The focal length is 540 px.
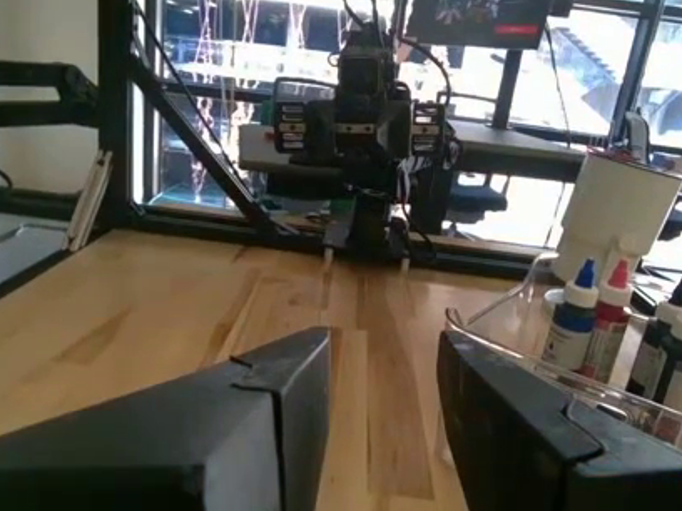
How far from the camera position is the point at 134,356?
45.5cm

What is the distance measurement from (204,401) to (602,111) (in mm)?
3690

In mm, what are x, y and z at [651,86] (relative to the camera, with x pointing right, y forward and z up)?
(1841, 3212, 1007)

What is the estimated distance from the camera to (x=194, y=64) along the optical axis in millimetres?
3301

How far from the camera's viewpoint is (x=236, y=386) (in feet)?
0.238

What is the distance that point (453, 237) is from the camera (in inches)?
34.86

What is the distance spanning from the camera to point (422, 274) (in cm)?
74.3

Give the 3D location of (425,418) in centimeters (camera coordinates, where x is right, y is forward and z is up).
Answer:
(6.6, 42.5, -12.8)

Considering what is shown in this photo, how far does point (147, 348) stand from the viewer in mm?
470

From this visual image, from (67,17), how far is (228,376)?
2879 mm

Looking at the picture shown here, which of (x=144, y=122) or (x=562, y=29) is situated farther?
(x=562, y=29)

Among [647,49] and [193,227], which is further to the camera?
[647,49]

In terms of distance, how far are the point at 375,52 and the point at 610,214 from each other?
0.310 m

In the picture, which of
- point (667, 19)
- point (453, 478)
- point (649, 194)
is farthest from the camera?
point (667, 19)

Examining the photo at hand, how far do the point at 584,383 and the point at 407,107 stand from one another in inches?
12.29

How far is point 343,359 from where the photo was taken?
497 mm

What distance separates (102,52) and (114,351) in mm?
435

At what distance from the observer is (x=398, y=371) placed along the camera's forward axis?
48.7 cm

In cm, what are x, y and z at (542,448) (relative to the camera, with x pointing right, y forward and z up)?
(2.3, 6.3, -2.3)

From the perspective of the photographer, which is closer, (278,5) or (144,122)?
(144,122)

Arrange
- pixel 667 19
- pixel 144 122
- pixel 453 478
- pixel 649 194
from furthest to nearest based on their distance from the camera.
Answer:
pixel 667 19 → pixel 144 122 → pixel 649 194 → pixel 453 478

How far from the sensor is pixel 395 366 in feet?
1.626
